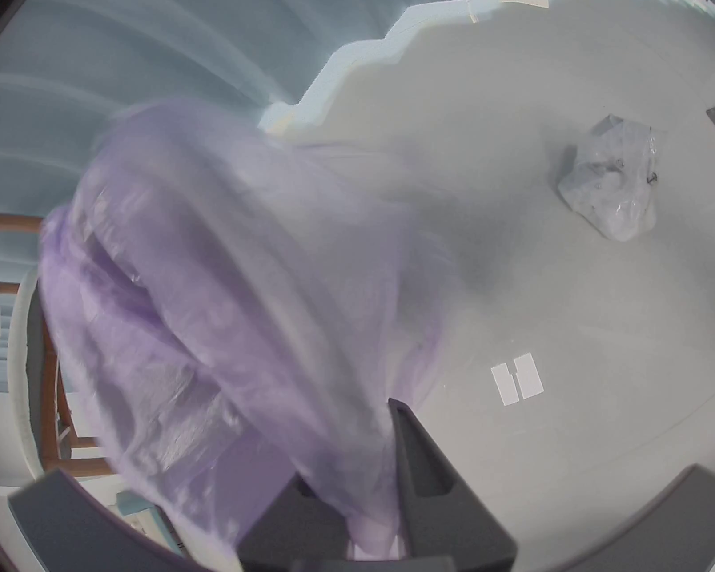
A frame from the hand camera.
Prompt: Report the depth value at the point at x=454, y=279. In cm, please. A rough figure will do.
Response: Looking through the camera, the point at x=454, y=279 is about 26 cm away.

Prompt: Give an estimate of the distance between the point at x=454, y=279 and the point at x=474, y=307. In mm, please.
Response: The real-world distance between the point at x=454, y=279 and the point at x=474, y=307 is approximately 40 mm.

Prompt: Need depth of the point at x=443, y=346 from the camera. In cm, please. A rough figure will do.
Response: The distance between the lens and the point at x=443, y=346 is 25 cm.

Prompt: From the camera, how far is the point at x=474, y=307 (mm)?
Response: In this image, the depth of the point at x=474, y=307 is roughly 242 mm.

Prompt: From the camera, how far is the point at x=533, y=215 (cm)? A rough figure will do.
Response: Measured from the camera, the point at x=533, y=215 is 21 cm away.

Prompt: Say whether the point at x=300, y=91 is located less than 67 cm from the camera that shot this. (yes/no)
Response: Yes.

